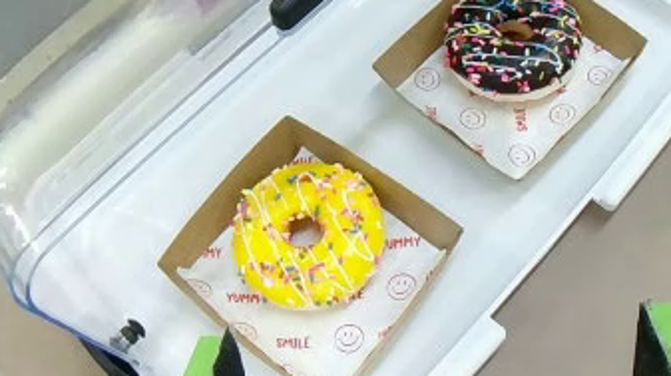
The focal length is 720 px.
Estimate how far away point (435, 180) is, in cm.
46.7
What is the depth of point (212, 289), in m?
0.43
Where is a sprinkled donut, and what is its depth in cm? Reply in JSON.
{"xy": [514, 34], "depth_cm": 49.1}
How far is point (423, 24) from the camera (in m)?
0.49
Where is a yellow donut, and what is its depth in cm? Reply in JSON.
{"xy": [325, 201], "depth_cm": 42.8}
